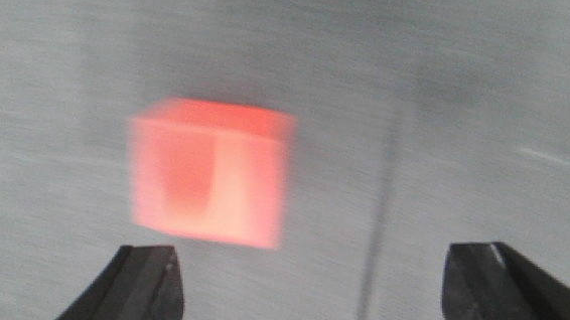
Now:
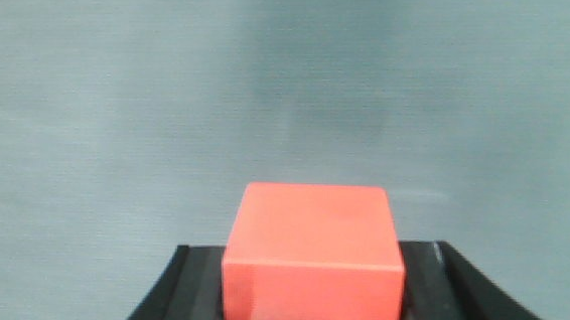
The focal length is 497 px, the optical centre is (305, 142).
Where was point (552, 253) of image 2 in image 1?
out of view
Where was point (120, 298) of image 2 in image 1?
[301, 306]
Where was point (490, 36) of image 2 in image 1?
out of view
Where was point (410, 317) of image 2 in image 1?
on the gripper
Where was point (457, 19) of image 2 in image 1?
out of view
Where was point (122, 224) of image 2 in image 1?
[288, 231]
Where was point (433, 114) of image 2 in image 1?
out of view
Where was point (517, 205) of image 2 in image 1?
out of view
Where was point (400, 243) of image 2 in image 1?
on the gripper
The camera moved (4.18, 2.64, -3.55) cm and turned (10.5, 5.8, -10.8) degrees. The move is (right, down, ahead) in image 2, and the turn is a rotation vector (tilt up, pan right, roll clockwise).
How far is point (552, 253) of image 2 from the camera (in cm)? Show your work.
Same point in image 1: out of view, so can't triangulate
Depth: about 19.7 cm
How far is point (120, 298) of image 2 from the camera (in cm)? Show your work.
Same point in image 1: (301, 306)
Lens distortion: small
Corrected for the turn = (301, 306) rotated by (-10.5, -5.8, 10.8) degrees = (205, 407)
Parallax in y = 407 - 298 = 109 px
Pixels from centre = 407 - 142 = 265 px
Depth = (focal length * move down - pixels from centre * move ahead) / parallax = (497 * 2.64 - 265 * (-3.55)) / 109 = (1312.08 - (-940.75)) / 109 = 2252.83 / 109 = 20.7 cm
